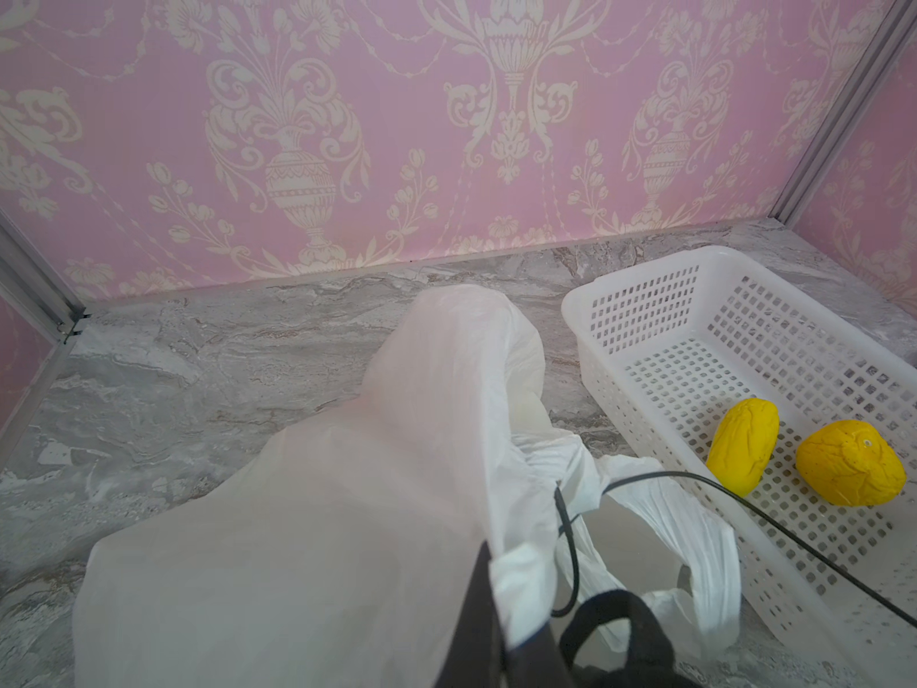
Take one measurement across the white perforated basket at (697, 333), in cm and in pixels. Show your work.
Real size ≈ 18.5 cm
Opposite edges: (769, 514), (878, 344)
Apparent size = √((878 − 769)² + (514 − 344)²) = 202 px
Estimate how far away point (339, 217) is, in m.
0.542
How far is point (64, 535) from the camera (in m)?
0.316
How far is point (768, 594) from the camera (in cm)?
27.9
